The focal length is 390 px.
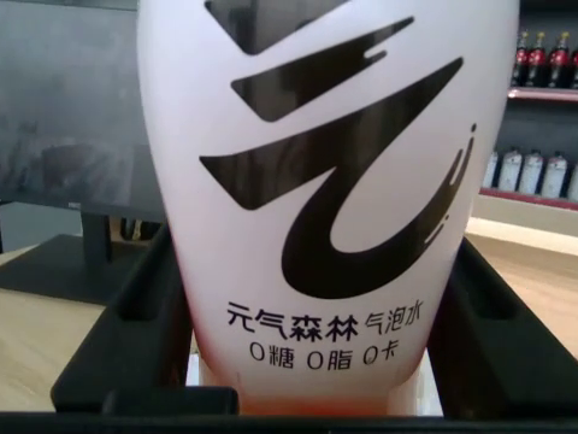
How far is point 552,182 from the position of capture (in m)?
1.61

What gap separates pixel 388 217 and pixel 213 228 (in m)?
0.03

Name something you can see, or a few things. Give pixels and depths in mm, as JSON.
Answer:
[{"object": "bottle", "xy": [330, 206], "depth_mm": 62}]

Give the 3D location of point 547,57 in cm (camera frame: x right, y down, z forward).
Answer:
(101.1, -62.5, 156.5)

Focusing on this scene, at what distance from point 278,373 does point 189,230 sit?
3.4 cm

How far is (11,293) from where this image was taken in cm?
49.1

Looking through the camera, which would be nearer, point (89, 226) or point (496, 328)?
point (496, 328)

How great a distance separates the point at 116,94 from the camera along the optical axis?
46.9 cm

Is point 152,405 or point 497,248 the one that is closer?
point 152,405

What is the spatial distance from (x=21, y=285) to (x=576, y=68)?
6.141ft

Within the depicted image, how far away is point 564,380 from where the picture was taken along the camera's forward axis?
0.07m

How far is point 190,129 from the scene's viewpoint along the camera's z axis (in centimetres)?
6.0

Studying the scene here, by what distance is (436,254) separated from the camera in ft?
0.24

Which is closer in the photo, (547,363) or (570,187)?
(547,363)

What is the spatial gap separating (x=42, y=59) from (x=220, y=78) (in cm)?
55.4

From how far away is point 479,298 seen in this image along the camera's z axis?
0.290 ft

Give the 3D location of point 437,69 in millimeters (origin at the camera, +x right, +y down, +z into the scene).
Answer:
(21, -20, 55)

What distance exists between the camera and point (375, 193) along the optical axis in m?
0.06
